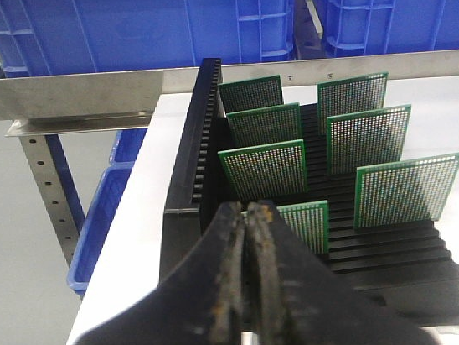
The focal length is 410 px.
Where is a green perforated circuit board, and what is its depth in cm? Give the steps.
Position in the image: (363, 138)
Endpoints: (327, 146), (404, 134)
Span in pixels = √((404 - 327)² + (146 - 134)²) = 78 px
Actual span ≈ 6.3 cm
Distance from the camera = focal length · actual span / span in pixels = 410 · 6.3 / 78 = 33.1 cm
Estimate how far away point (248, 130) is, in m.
0.355
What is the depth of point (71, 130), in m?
0.631
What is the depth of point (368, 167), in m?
0.251
